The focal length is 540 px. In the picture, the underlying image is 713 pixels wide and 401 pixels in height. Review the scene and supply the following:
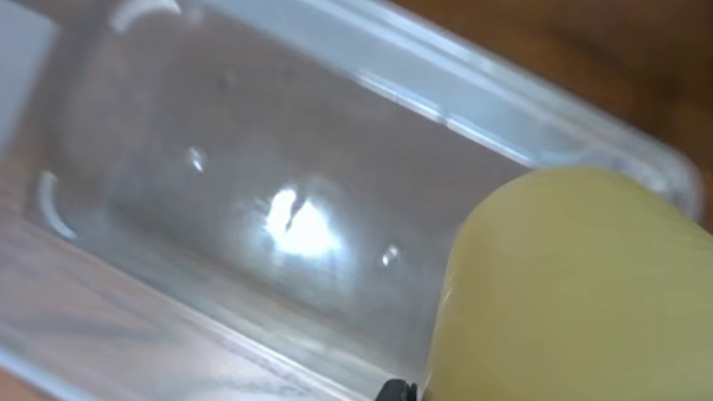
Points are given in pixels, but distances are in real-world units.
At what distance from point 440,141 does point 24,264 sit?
253 mm

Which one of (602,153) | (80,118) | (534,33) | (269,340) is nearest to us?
(602,153)

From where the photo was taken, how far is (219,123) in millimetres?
314

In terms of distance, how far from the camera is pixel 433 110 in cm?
29.2

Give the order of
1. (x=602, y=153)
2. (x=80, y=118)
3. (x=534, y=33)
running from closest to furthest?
(x=602, y=153) < (x=534, y=33) < (x=80, y=118)

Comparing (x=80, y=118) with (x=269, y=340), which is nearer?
(x=269, y=340)

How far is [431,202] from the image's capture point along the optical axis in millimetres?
292

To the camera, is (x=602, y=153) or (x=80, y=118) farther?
(x=80, y=118)

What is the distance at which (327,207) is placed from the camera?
0.992ft

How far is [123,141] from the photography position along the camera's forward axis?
324mm

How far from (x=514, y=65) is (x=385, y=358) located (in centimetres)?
17.6

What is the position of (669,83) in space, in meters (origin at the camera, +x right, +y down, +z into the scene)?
(0.167, -0.063, 0.272)

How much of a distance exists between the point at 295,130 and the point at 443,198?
0.295ft

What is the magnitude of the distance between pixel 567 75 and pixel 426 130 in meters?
0.081

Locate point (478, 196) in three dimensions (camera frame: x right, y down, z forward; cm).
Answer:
(6.6, -0.2, 28.6)

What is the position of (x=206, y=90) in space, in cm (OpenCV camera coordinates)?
(-8.3, -6.1, 31.5)

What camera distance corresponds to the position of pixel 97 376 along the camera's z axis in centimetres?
32.7

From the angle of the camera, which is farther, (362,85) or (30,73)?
(30,73)

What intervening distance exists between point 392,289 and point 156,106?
16.8 cm

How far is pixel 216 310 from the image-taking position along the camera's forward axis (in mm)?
314

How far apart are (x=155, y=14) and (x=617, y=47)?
25.6 centimetres

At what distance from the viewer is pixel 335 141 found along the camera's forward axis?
0.302 metres

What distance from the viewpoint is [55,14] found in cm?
33.2
